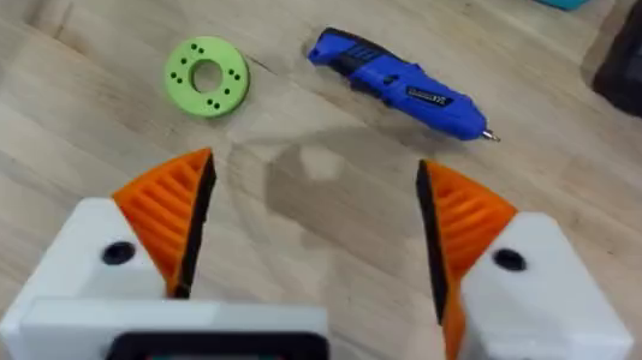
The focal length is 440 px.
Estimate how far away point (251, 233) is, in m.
0.50
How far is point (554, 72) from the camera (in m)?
0.51
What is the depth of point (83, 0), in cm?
49.5
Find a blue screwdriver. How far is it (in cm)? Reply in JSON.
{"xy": [386, 77], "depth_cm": 46.2}
